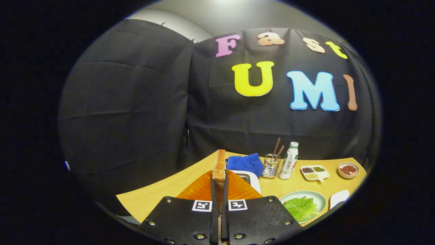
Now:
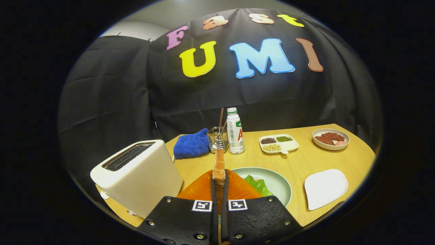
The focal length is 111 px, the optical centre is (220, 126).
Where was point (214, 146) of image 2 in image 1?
[266, 171]
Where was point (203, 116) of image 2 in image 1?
[248, 137]
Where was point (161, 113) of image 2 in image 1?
[200, 123]
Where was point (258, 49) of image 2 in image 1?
[313, 82]
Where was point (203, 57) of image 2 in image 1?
[259, 77]
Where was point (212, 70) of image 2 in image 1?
[267, 93]
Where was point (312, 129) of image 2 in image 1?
[338, 162]
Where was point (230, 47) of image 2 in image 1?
[287, 73]
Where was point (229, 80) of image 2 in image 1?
[282, 108]
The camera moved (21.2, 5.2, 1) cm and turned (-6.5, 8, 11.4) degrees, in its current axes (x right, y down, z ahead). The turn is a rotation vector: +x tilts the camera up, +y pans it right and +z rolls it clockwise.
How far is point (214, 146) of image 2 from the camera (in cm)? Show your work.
Same point in image 1: (266, 171)
Lens distortion: too large to triangulate
Depth: about 47.7 cm
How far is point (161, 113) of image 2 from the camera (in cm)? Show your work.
Same point in image 1: (200, 123)
Lens distortion: too large to triangulate
Depth: about 88.9 cm
